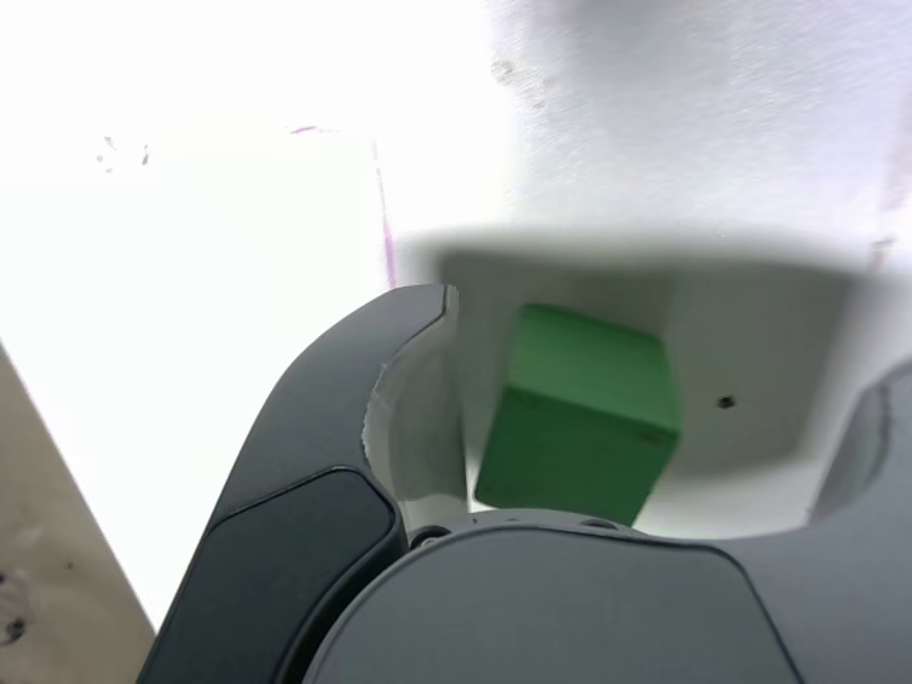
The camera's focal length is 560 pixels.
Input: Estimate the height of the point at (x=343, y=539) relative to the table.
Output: 9.9 centimeters
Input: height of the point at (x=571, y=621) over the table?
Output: 10.8 centimeters
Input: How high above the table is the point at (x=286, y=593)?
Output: 10.7 centimeters
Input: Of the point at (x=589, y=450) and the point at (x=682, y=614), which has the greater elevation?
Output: the point at (x=682, y=614)
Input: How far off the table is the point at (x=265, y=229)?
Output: 0.0 centimeters
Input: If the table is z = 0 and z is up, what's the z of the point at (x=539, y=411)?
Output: 4.3 centimeters
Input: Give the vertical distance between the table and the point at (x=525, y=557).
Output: 10.1 centimeters
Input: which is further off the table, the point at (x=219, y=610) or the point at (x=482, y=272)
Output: the point at (x=219, y=610)
